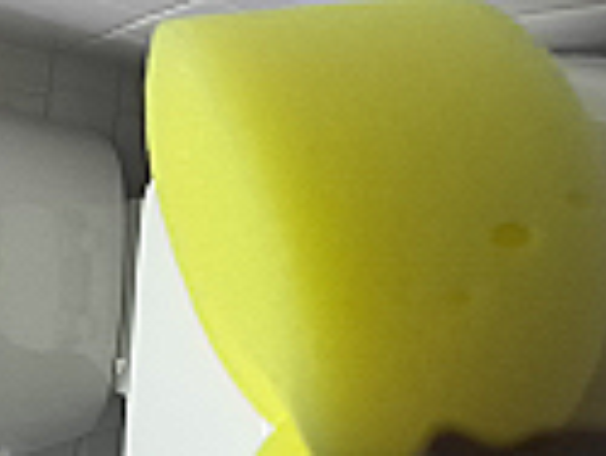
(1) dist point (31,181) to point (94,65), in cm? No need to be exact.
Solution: Around 22 cm, point to point.
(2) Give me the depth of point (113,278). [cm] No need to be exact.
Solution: Point (113,278) sits about 44 cm away.
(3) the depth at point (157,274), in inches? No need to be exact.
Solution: Point (157,274) sits about 12 in away.
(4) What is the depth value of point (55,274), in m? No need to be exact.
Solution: Depth: 0.41 m.
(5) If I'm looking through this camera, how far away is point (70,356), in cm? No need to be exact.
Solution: The depth is 42 cm.
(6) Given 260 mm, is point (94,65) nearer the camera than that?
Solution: no
